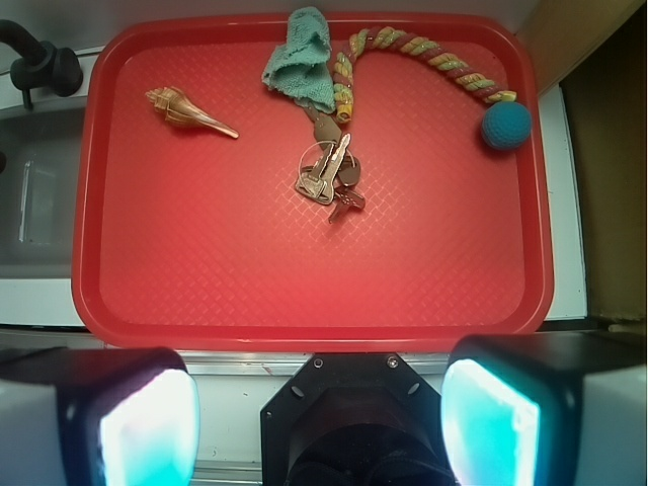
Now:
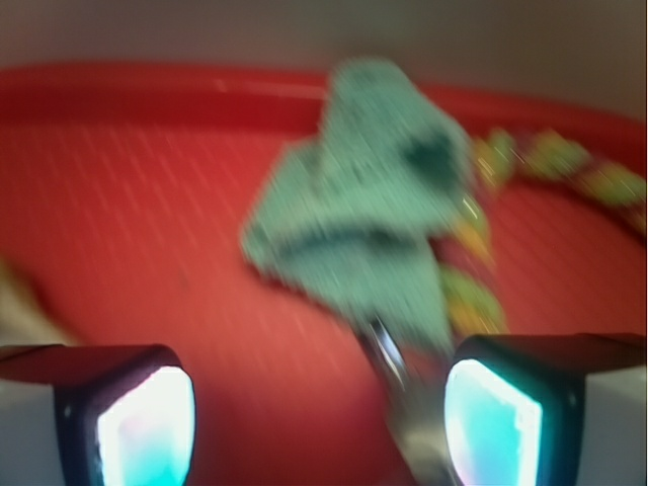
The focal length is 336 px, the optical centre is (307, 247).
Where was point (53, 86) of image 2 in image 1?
[180, 29]
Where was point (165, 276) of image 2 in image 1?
[235, 97]
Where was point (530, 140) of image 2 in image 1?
[376, 32]
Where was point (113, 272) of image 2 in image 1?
[217, 98]
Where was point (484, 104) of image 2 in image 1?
[354, 17]
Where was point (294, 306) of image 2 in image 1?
[282, 103]
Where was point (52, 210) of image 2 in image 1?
[188, 79]
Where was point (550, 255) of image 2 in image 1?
[385, 78]
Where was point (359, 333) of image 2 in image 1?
[305, 108]
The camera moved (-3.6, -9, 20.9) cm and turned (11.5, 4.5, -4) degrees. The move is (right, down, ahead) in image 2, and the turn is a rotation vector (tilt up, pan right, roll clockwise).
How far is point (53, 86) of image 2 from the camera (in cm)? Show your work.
Same point in image 1: (180, 29)
Lens distortion: too large to triangulate
Estimated depth ≈ 11.6 cm
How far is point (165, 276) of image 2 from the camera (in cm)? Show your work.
Same point in image 1: (235, 97)
Lens distortion: small
Without the rotation = (235, 97) rotated by (-11.5, -4.5, 4) degrees = (221, 165)
Disparity in y = 165 − 276 = -111 px
Pixels from centre = 165 − 247 = -82 px
Depth = (focal length × move down − pixels from centre × move ahead) ÷ disparity = (336 × (-9) − (-82) × 20.9) ÷ (-111) = (-3024 − (-1713.8)) ÷ (-111) = -1310.2 ÷ (-111) = 11.8 cm
